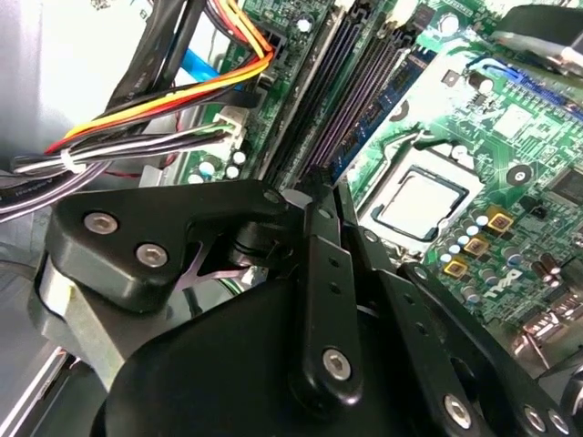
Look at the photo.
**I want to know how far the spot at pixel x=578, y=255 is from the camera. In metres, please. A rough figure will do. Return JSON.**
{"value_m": 0.21}

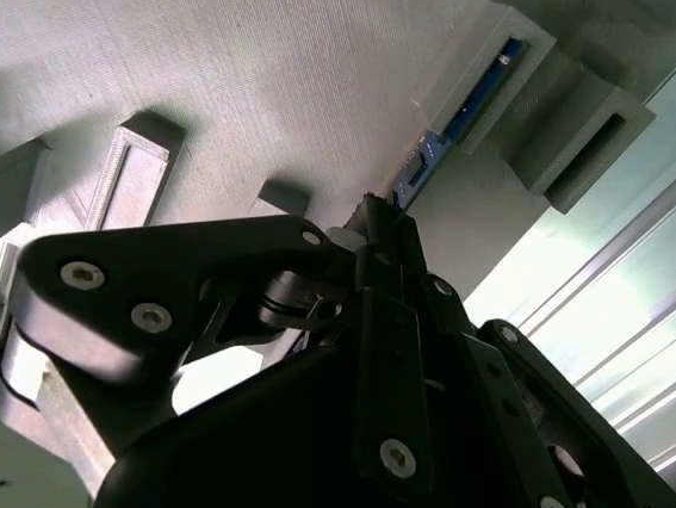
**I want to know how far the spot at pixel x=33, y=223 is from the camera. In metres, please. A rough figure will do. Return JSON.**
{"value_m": 0.18}

